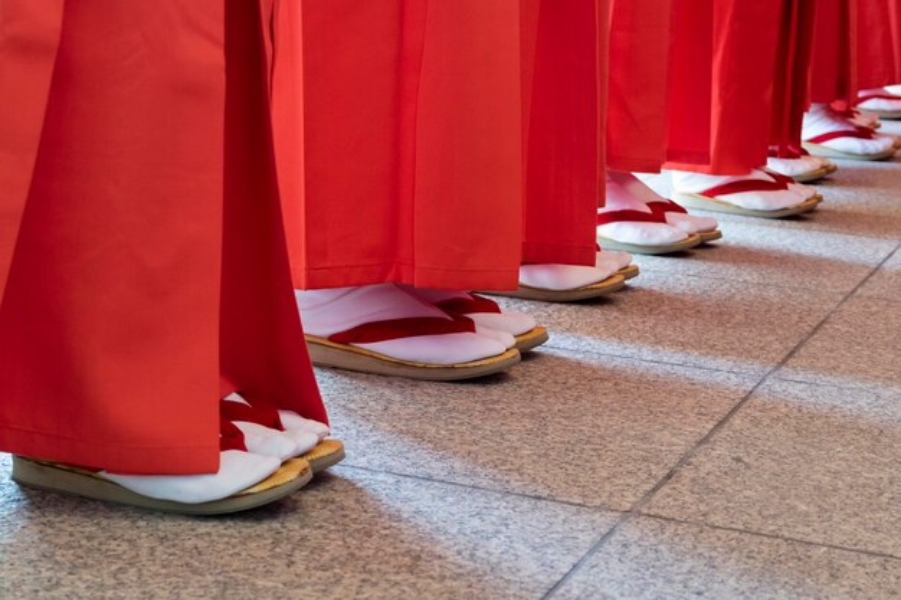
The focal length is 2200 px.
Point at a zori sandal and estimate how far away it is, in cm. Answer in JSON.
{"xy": [195, 485], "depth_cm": 167.1}
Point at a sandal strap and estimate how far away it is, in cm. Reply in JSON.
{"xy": [403, 330], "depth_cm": 211.6}
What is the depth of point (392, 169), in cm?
205.8
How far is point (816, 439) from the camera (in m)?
1.961
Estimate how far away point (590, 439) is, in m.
1.933
